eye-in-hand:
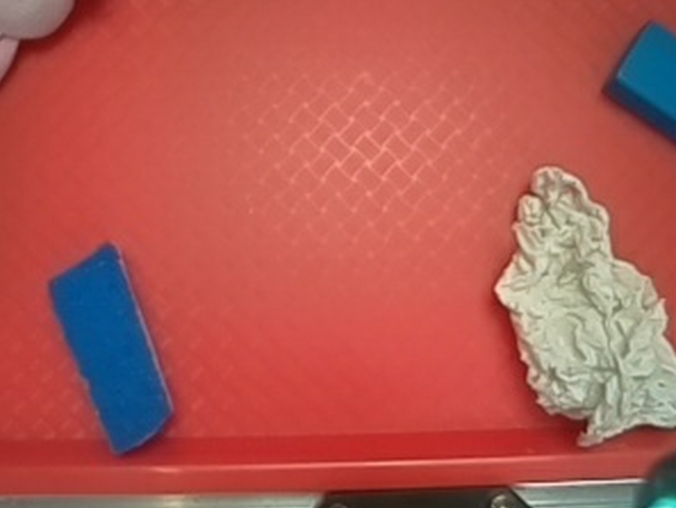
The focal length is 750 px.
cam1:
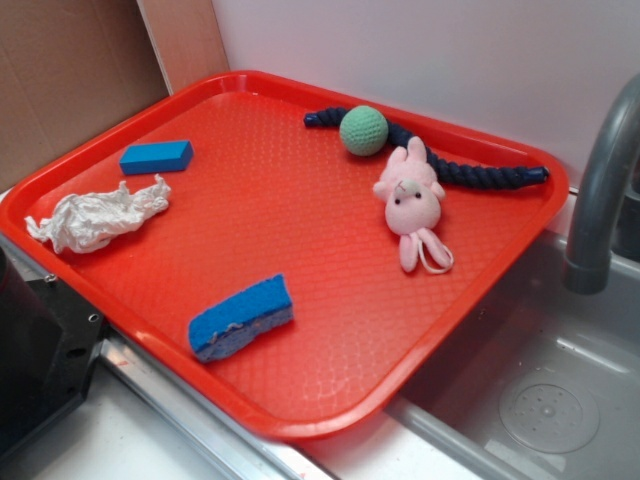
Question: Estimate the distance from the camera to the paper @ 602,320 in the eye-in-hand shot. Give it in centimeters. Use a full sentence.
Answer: The range from the camera to the paper @ 602,320 in the eye-in-hand shot is 27.4 cm.

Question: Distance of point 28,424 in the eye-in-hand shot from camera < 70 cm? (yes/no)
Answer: Yes

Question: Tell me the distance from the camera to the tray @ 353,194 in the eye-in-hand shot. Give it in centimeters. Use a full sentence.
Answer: Along the camera's viewing axis, the tray @ 353,194 in the eye-in-hand shot is 29.9 cm out.

